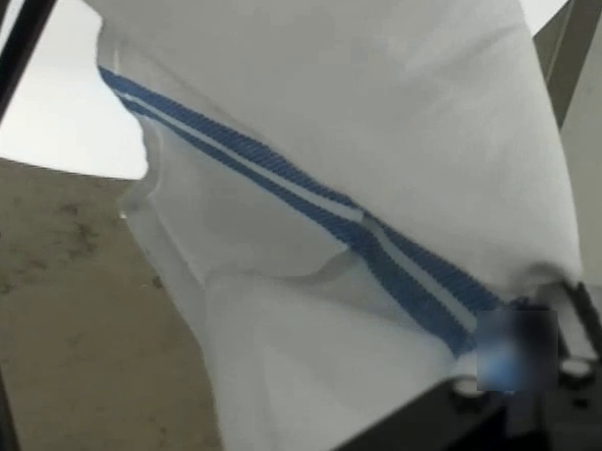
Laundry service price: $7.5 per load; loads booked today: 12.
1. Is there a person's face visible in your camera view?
No, there is no face in view.
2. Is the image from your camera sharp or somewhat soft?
The image is somewhat soft and blurry, especially near the gripper.
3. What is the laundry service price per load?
The laundry service price is $7.5 per load.
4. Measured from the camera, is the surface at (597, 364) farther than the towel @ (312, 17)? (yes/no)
no
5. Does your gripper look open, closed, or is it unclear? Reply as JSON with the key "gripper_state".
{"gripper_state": "closed"}
